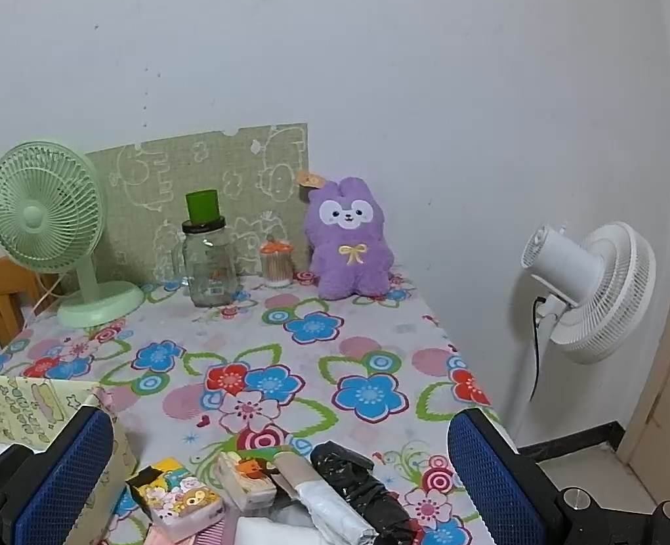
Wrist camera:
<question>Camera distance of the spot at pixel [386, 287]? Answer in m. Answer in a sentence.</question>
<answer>The camera is separated from the spot at pixel [386, 287] by 0.662 metres.</answer>
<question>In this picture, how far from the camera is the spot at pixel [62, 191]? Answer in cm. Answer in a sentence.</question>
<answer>From the viewpoint of this photo, the spot at pixel [62, 191] is 47.6 centimetres away.</answer>
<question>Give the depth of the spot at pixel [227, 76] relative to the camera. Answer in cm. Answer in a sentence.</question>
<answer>The spot at pixel [227, 76] lies at roughly 65.6 centimetres from the camera.</answer>
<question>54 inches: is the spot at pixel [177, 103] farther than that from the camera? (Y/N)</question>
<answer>N.</answer>
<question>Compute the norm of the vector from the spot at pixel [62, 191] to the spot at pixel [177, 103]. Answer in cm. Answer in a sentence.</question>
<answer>The 3D distance between the spot at pixel [62, 191] and the spot at pixel [177, 103] comes to 28.6 centimetres.</answer>
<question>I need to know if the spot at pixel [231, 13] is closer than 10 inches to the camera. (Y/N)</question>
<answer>N.</answer>
